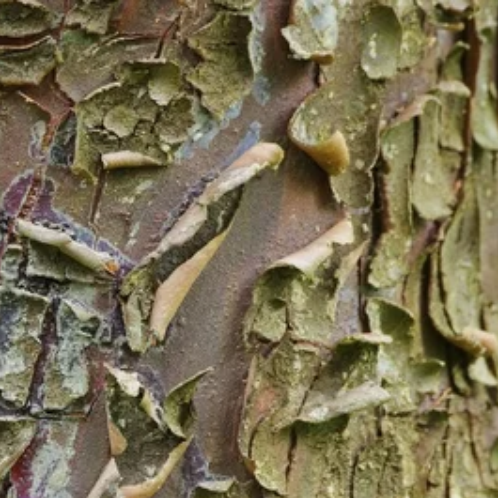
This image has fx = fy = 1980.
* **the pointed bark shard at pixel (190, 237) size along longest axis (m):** 0.060
